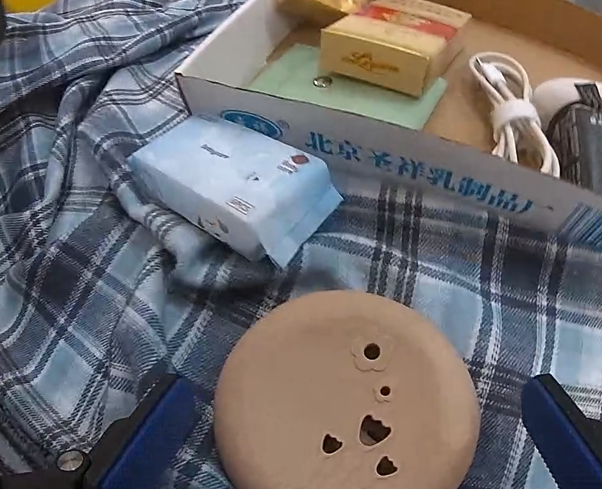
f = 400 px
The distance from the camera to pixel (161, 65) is 23.4 cm.
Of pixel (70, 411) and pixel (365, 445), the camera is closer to pixel (365, 445).
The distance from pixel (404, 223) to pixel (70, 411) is 15.4 cm.
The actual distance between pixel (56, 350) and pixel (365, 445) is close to 13.0 cm.
